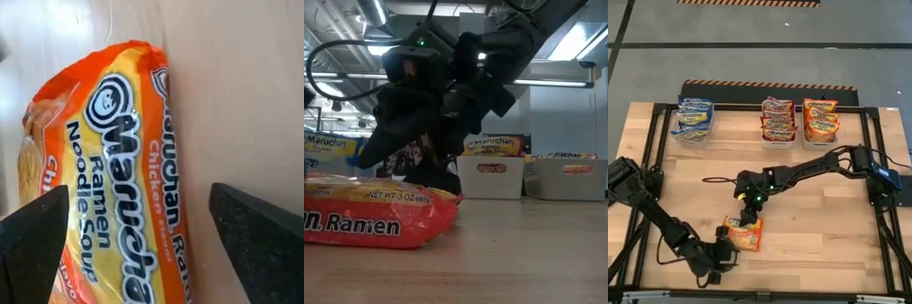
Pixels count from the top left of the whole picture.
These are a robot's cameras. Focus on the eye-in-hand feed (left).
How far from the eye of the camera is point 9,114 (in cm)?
20.5

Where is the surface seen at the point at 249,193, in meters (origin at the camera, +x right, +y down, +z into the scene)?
(0.031, 0.014, 0.093)

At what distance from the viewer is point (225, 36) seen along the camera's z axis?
98mm

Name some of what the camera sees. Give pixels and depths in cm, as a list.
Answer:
- packet [101,177]: 10.4 cm

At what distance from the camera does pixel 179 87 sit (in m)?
0.109

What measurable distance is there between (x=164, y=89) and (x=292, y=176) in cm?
5.1

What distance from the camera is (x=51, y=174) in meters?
0.120

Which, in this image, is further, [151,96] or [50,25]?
[50,25]

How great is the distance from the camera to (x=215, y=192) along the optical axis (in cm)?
9.8

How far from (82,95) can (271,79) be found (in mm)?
69

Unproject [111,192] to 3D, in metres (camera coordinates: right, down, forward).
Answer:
(-0.015, 0.015, 0.102)

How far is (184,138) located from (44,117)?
0.065 meters

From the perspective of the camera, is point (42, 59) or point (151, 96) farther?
point (42, 59)

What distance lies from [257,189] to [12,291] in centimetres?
7.5

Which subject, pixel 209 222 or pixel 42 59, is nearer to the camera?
pixel 209 222

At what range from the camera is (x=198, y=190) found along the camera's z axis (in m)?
0.105

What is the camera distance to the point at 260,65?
91 mm

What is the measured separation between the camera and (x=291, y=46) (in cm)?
8.6
